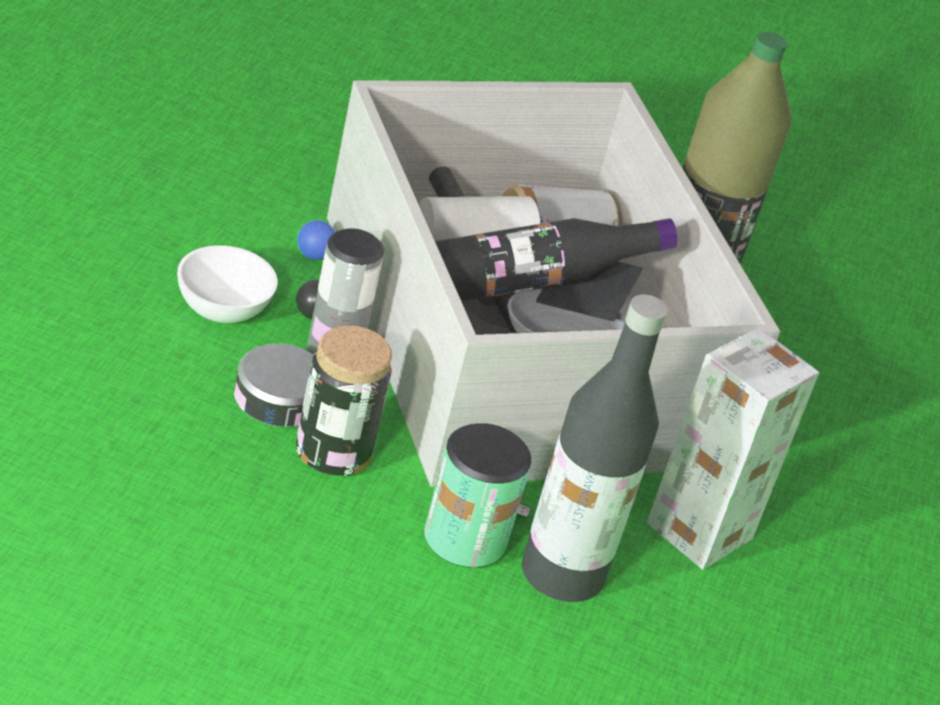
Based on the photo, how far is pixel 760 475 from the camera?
1822 mm

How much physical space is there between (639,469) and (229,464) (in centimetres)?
37.6

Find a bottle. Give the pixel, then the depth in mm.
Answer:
(597, 465), 1695 mm

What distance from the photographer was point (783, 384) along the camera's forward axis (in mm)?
1754

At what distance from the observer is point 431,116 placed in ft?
6.86

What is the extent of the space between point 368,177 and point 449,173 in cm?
12.3

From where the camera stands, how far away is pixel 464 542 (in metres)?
1.78

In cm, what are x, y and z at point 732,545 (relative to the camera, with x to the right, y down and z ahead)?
(23.7, 17.5, 187.6)

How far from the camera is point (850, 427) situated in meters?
2.06

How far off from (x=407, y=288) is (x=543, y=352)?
0.583ft

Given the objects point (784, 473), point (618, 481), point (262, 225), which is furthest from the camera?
point (262, 225)

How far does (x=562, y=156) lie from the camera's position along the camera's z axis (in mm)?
2177

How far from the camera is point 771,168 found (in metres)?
2.05

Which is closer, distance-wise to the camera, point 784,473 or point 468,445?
point 468,445

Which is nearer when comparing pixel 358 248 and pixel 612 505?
pixel 612 505

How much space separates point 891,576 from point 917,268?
509mm

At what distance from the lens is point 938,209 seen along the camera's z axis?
2404mm

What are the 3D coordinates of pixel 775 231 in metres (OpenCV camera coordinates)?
(0.339, -0.134, 2.301)
